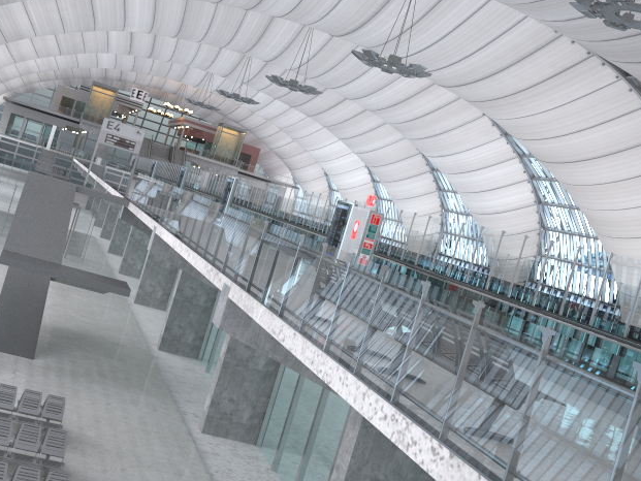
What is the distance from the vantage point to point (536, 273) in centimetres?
1798

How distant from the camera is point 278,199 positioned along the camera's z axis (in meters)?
37.8

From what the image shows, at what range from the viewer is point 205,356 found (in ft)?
111

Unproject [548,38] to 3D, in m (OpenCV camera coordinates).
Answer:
(11.74, -10.40, 46.92)

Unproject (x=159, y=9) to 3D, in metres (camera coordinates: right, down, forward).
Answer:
(-11.12, -15.92, 62.23)

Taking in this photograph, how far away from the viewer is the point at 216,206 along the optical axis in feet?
55.9

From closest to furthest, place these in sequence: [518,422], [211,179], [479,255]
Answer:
[518,422], [479,255], [211,179]

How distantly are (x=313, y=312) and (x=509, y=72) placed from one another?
42448 mm

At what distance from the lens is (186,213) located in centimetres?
1998

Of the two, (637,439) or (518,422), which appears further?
(518,422)

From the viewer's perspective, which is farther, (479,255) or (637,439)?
(479,255)

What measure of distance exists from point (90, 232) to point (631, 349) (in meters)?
43.3

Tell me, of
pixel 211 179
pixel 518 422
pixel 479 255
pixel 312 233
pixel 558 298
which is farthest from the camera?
pixel 211 179

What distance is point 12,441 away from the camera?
1813 cm

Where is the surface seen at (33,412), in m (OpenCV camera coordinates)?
(-6.23, 3.72, 19.96)

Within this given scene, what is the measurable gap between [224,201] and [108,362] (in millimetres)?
7918

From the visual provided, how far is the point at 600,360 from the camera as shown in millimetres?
5298

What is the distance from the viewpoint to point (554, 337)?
5.77 m

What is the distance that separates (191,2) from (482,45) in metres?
22.3

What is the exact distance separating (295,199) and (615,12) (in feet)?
46.6

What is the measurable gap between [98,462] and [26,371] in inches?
259

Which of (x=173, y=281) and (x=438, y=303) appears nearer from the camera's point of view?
(x=438, y=303)

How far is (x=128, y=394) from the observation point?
2596 cm
